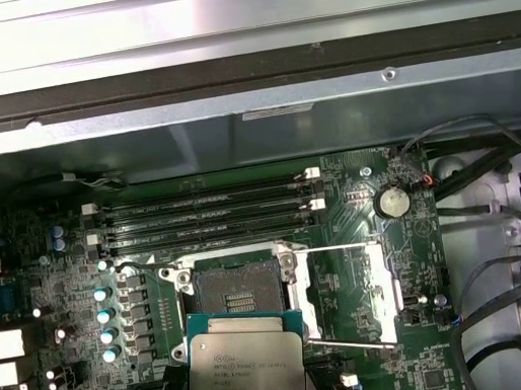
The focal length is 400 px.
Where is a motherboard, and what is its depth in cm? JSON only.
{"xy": [330, 238], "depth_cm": 27.4}
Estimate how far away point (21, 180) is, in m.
0.221
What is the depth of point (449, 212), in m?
0.287
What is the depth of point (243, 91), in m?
0.129
